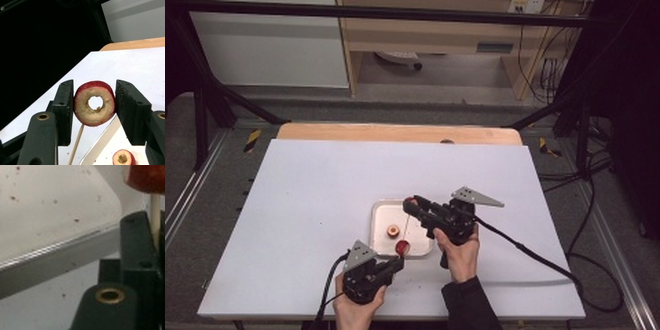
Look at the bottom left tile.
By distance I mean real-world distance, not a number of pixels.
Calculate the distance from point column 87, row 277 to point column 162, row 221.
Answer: about 3.3 inches
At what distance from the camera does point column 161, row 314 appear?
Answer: about 3.2 inches
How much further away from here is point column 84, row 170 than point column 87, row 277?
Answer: about 1.6 inches
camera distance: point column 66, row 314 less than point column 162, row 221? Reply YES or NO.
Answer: NO
